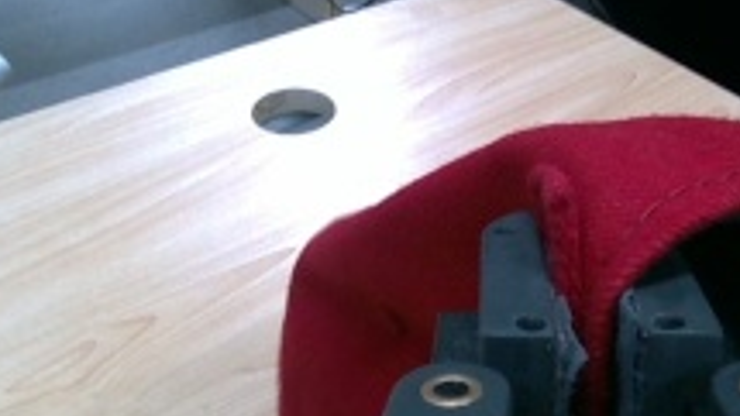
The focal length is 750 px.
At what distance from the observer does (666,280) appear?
0.272ft

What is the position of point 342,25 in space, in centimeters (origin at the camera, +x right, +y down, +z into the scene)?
(-1.7, -12.9, 54.4)

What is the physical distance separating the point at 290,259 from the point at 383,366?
0.20m

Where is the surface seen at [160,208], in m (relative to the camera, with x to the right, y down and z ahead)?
(-0.104, 0.000, 0.402)

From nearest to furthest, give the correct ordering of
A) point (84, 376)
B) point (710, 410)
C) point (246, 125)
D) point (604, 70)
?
1. point (710, 410)
2. point (84, 376)
3. point (246, 125)
4. point (604, 70)

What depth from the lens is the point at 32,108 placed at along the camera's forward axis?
4.792 feet

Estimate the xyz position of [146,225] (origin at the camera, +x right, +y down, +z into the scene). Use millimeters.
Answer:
(-109, 9, 394)

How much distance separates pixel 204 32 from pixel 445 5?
119.3 cm

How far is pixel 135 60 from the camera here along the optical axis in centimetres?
158.4

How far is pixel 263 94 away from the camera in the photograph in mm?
480

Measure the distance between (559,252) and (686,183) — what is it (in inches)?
0.73

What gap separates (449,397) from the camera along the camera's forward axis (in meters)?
0.07

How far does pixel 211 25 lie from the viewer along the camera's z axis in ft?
5.54

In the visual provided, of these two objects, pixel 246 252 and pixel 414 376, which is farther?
pixel 246 252

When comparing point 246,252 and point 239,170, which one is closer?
point 246,252

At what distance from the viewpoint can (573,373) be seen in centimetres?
8.1

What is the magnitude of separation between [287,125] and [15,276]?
16.3 centimetres

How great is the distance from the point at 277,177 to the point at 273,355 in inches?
4.75

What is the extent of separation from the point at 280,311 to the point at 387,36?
0.838 feet

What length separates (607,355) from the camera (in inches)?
3.22

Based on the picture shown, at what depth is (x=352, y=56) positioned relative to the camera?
1.681ft

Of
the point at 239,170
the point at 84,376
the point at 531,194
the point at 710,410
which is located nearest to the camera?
the point at 710,410

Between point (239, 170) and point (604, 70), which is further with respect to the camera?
point (604, 70)
